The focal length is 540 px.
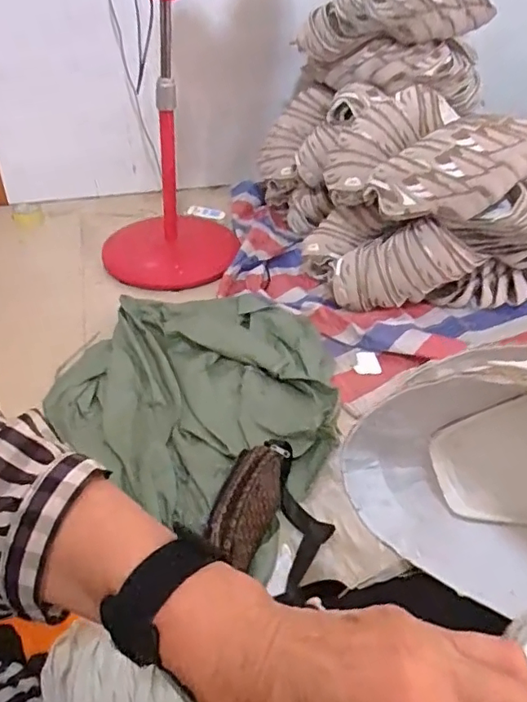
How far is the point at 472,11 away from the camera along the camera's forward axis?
4.756 feet

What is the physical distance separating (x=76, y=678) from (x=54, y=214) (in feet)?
6.247

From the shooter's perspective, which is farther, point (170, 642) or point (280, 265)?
point (280, 265)

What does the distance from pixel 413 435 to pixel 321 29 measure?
4.896 ft

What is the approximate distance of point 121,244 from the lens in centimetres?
172.9

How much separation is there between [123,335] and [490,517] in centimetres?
99.5

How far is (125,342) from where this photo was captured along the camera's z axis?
4.012 ft

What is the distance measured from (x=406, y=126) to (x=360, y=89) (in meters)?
0.278

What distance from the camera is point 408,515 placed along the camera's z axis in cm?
42.0

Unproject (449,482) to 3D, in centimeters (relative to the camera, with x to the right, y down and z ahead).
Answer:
(13.1, 9.2, 38.8)

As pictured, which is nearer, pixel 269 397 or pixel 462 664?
pixel 462 664

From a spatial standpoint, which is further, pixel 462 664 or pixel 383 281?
pixel 383 281

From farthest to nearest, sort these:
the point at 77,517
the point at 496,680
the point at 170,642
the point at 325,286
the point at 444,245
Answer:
the point at 325,286
the point at 444,245
the point at 77,517
the point at 170,642
the point at 496,680

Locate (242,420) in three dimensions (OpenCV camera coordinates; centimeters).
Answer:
(-4.3, 13.8, 109.1)

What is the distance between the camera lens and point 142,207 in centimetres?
197.5

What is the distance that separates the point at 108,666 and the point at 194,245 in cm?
151.3

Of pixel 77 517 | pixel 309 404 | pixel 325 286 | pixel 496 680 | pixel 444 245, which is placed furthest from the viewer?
pixel 325 286

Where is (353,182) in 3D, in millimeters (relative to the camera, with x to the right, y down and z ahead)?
(228, -429, 1344)

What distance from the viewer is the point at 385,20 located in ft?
4.668

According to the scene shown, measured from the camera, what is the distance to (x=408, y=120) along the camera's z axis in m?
1.373

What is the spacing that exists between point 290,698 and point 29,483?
15.8cm

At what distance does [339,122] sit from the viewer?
62.18 inches

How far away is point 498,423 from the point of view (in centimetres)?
36.3
